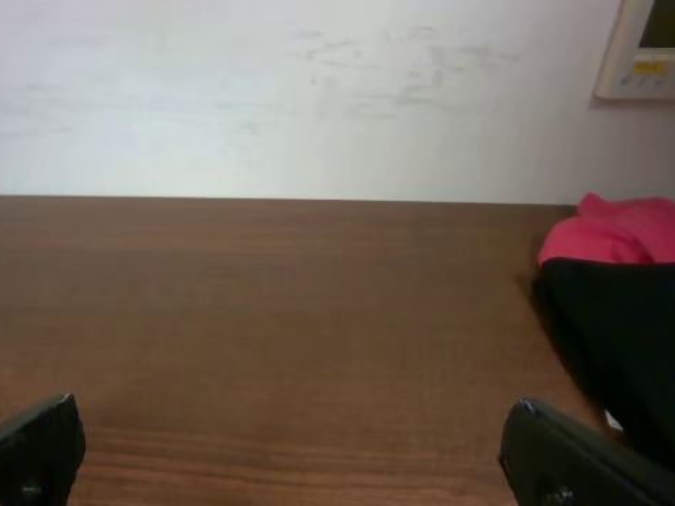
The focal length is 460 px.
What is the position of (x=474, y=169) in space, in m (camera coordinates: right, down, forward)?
(0.178, -0.110, 0.616)

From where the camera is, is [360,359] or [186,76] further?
[186,76]

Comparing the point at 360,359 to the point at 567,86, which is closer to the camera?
the point at 360,359

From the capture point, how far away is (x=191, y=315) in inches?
15.49

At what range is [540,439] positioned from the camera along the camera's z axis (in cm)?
8.6

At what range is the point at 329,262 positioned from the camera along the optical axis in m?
0.48

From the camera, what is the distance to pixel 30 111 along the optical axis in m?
0.55

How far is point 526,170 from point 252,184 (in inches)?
14.24

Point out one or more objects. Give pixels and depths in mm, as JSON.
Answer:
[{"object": "white wall panel", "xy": [625, 70], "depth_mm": 557}]

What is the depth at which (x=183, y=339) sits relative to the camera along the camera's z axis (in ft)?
1.20

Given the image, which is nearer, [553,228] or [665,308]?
[665,308]

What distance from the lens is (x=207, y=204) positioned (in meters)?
0.60

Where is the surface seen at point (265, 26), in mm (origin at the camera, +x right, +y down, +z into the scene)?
(-85, -264, 521)

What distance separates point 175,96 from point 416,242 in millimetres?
346

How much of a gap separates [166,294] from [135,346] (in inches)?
2.88

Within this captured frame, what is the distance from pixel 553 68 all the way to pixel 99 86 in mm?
551

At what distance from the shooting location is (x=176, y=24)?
0.51m

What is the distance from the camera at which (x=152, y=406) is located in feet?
1.00
